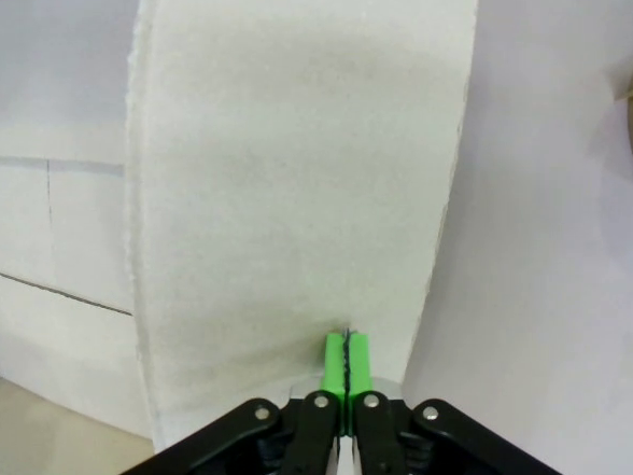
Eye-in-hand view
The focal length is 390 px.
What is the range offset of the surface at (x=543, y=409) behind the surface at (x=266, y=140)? 11.4 cm.
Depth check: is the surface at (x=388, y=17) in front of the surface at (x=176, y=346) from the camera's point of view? Yes.
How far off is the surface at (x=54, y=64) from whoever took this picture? 18.1 cm.
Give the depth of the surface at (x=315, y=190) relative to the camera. 12.1 cm.
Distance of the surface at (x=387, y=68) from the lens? 11.2 cm.
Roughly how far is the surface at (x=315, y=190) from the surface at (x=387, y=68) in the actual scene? 4.5 cm.
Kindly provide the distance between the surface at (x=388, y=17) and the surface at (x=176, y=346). 13.2 cm.
